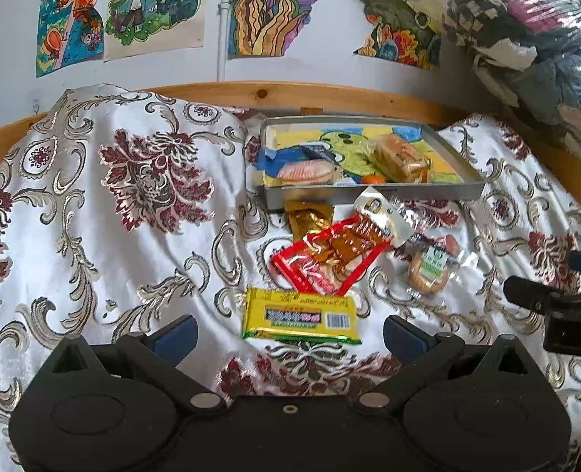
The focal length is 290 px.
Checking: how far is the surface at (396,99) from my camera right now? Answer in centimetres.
I'd estimate 56.1 centimetres.
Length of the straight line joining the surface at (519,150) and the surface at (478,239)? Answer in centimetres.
Around 24.3 centimetres.
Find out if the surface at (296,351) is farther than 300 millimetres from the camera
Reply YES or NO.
NO
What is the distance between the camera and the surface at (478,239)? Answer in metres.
Maybe 0.342 metres.
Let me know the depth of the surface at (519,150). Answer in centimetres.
Depth: 39.7 centimetres.
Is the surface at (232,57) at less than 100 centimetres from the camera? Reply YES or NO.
YES
